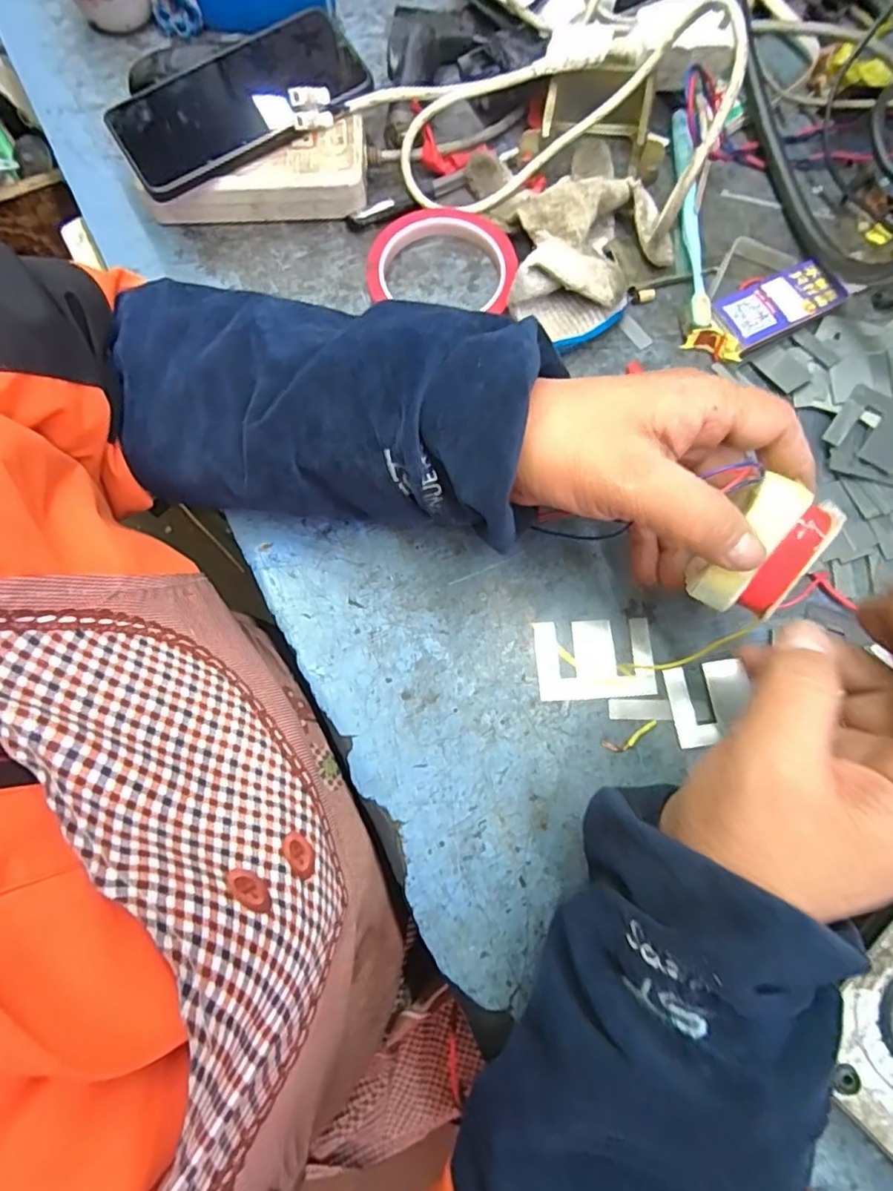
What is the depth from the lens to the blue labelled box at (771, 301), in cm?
37.8
